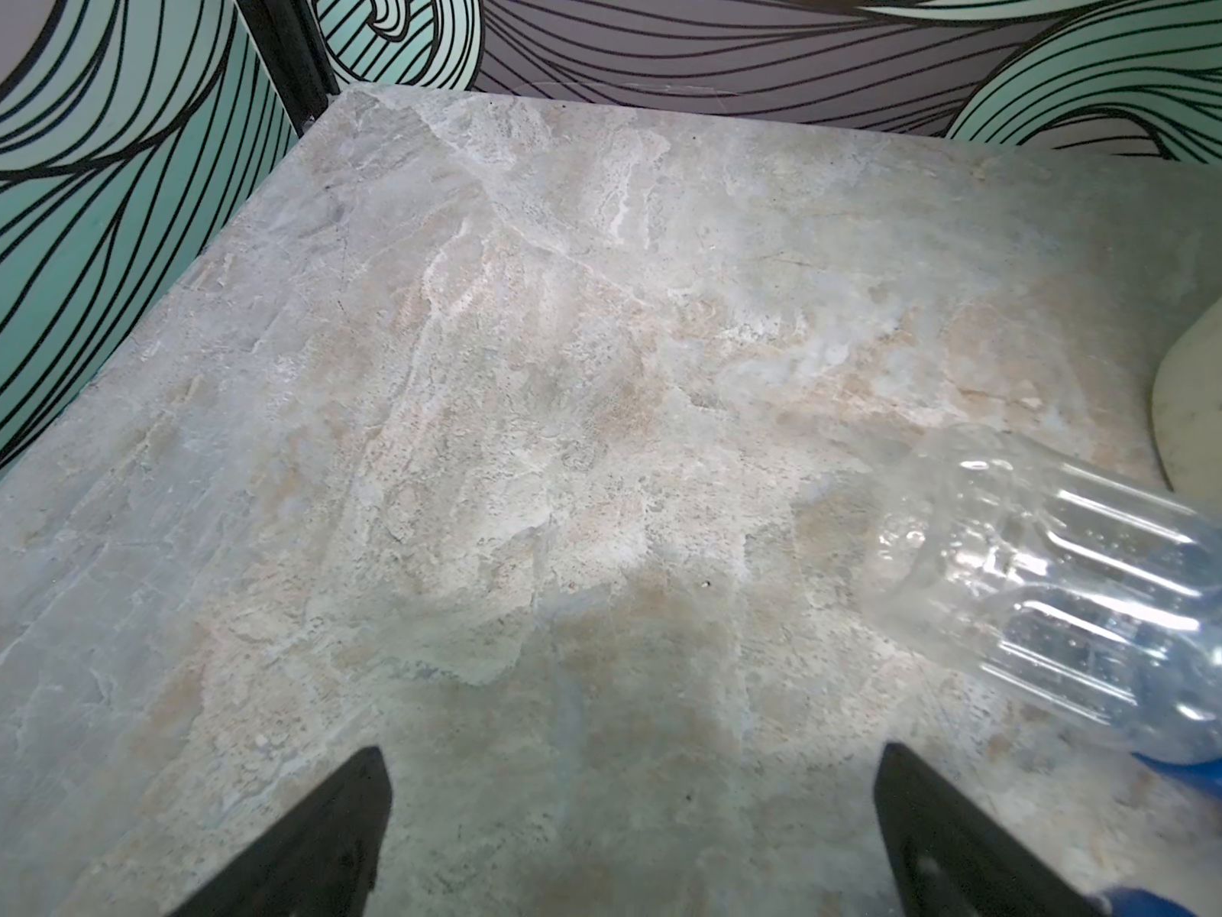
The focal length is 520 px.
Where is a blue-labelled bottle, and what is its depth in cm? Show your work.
Position in the image: (1185, 628)
Opposite edges: (1099, 742), (1189, 506)
Span in the image = √((1189 - 1099)² + (742 - 506)²) = 253 px
Physical span ≈ 5.8 cm
Depth = focal length · physical span / span in the image = 520 · 5.8 / 253 = 11.9 cm
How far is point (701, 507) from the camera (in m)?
0.187
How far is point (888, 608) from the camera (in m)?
0.166
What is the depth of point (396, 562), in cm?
17.3
